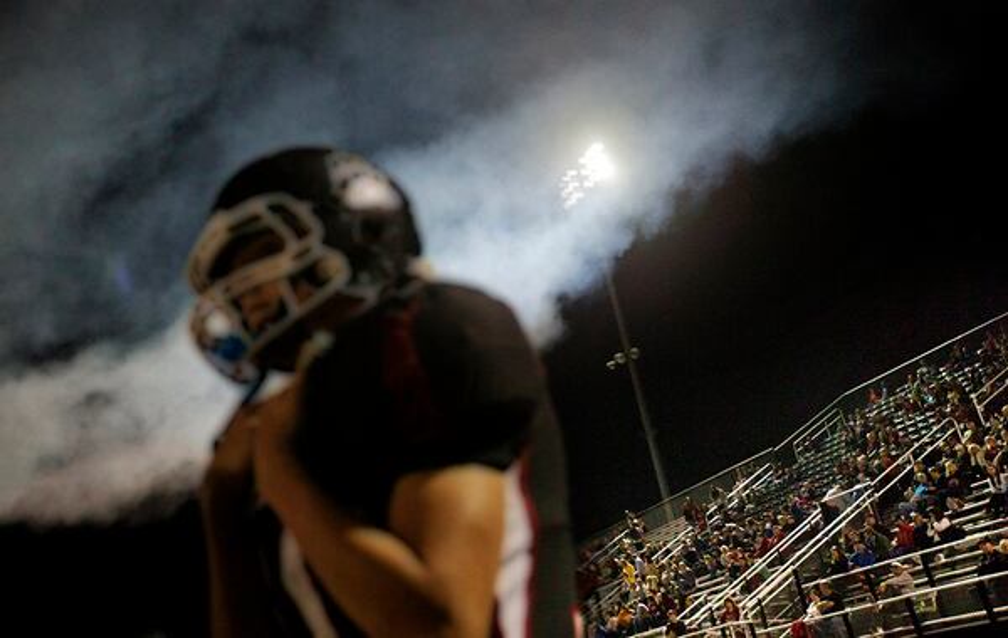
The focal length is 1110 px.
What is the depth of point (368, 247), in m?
1.359
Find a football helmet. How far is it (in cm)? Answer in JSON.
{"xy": [294, 251], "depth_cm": 133.9}
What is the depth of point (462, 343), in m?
1.292
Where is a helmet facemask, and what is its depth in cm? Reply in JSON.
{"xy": [269, 272], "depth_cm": 134.0}
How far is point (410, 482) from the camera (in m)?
1.278
